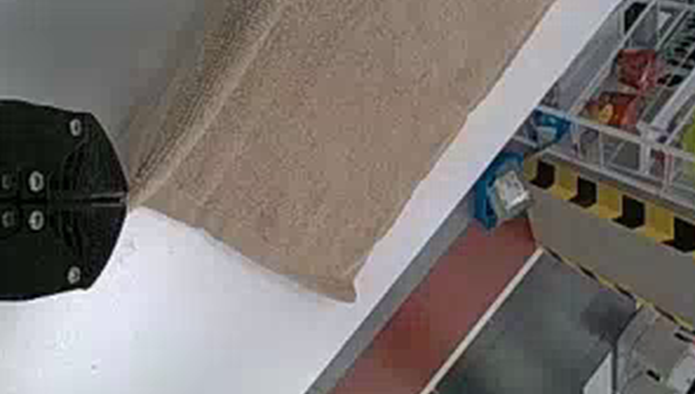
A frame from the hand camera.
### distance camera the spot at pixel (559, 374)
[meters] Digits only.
4.815

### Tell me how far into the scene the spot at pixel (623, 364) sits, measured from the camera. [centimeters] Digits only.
655.0

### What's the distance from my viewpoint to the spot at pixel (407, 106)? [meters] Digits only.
0.385

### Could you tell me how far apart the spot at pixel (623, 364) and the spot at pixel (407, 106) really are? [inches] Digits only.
287.6

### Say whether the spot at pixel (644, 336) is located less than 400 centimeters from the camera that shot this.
no

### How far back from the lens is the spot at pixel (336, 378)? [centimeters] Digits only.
215.2

